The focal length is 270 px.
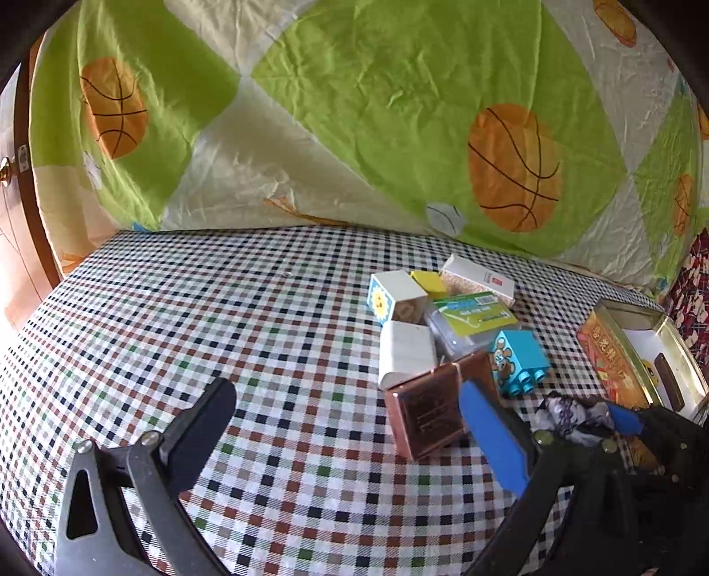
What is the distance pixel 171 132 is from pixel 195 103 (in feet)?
0.149

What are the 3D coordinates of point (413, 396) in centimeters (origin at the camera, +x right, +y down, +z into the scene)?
(3.4, 4.8, 13.0)

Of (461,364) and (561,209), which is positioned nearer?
(461,364)

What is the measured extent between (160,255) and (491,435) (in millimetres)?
357

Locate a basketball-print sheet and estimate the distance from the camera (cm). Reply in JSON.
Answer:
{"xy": [354, 110], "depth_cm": 22.5}

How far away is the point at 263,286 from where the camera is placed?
24.4cm

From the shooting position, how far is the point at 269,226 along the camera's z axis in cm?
33.0

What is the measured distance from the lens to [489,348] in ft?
0.617

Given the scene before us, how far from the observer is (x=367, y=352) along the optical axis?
0.194 metres

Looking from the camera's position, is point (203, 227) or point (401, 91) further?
point (203, 227)

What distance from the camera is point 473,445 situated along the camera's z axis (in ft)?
0.458

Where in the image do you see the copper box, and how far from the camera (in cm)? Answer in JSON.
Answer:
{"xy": [425, 412], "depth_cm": 13.0}

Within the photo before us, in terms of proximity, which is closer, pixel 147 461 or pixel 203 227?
pixel 147 461

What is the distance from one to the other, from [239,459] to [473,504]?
135 mm

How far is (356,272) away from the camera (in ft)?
0.902

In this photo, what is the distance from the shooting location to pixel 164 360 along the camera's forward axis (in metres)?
0.166

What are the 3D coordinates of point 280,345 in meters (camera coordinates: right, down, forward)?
(-0.048, 0.031, 0.192)

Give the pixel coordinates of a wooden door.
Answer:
(17, 212)

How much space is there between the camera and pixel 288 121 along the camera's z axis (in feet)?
0.802

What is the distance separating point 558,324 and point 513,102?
0.256 meters
